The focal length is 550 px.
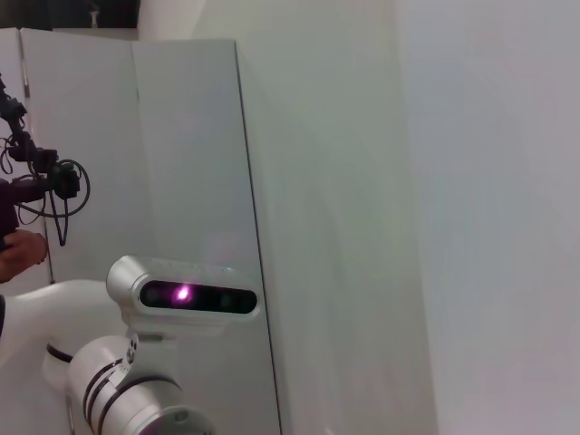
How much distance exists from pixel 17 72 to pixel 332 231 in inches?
35.37

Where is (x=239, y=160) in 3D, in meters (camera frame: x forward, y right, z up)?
(1.538, -0.160, 0.163)

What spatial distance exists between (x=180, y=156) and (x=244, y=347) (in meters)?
0.55

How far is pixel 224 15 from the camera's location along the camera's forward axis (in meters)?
1.63

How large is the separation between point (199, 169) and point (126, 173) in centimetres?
19.1

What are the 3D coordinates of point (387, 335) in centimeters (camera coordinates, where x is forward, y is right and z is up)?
(98.0, 16.2, -20.9)

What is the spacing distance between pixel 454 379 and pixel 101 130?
1100 millimetres

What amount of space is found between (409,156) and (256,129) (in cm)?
78.0

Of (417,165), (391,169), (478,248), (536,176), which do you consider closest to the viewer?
(536,176)

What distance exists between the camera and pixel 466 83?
0.63m

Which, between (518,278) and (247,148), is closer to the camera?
(518,278)

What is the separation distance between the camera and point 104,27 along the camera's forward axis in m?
2.79

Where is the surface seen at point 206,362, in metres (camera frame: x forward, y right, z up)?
(1.487, -0.244, -0.390)

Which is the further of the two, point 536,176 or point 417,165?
point 417,165

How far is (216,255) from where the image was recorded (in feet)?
4.92

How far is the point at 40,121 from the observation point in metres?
1.39

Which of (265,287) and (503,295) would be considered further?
(265,287)

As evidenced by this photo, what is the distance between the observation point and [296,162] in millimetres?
1284

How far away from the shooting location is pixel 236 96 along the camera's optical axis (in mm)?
1556

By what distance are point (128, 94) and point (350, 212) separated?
2.479ft

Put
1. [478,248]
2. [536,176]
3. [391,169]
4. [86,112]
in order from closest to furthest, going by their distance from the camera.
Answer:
[536,176] → [478,248] → [391,169] → [86,112]

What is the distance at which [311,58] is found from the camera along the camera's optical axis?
116.4cm

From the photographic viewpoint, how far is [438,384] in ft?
2.52
